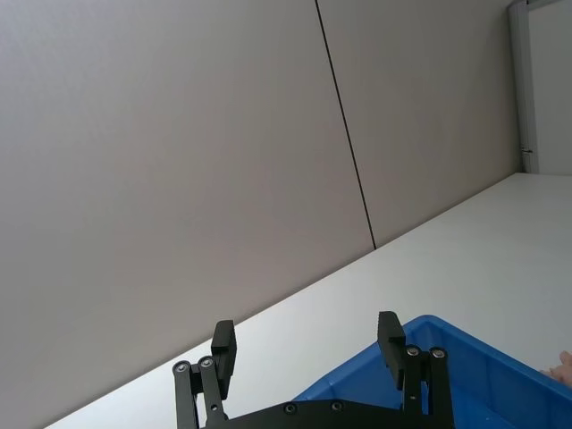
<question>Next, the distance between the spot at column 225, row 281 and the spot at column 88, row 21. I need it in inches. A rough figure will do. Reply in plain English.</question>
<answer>In the real scene, the spot at column 225, row 281 and the spot at column 88, row 21 are separated by 15 in, point to point.</answer>
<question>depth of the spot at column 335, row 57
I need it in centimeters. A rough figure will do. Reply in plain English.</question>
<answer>The range from the camera to the spot at column 335, row 57 is 55 cm.</answer>
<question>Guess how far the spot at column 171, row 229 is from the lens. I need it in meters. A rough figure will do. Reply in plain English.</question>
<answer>Relative to the camera, the spot at column 171, row 229 sits at a depth of 0.48 m.</answer>
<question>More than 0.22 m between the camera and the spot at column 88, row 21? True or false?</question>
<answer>True</answer>
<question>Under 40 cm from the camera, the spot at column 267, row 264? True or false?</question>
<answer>False</answer>
